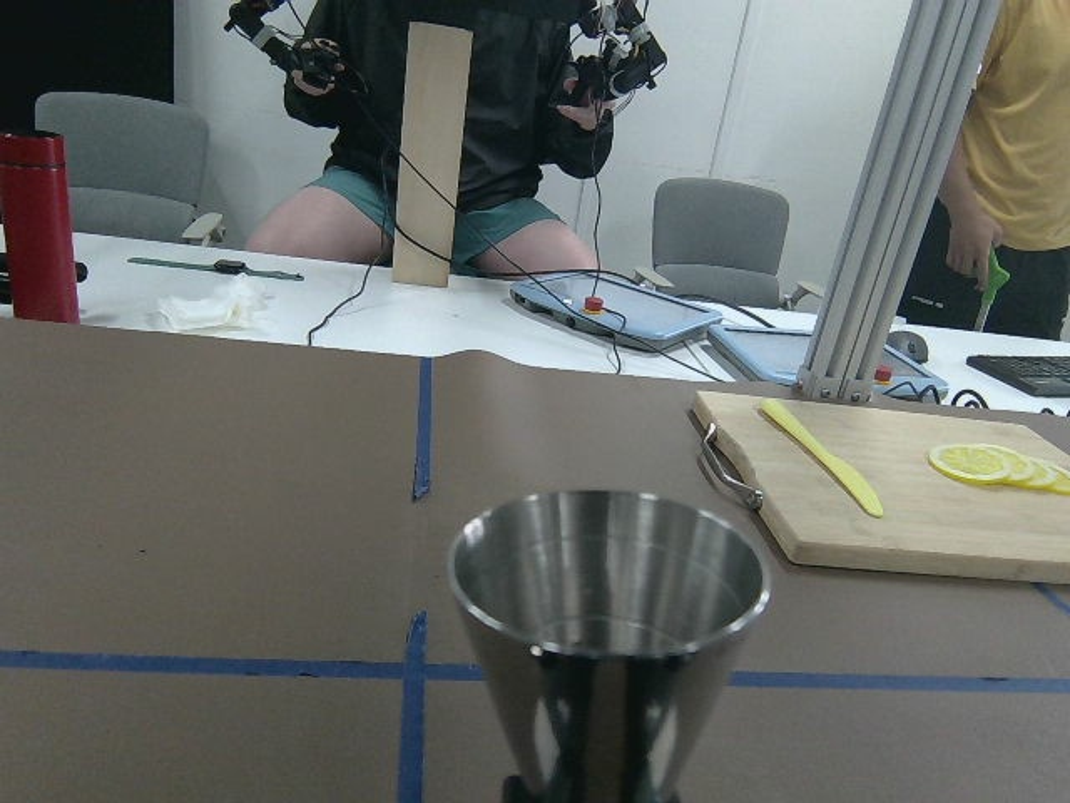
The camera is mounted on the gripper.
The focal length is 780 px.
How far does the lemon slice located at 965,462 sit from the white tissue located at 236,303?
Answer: around 870 mm
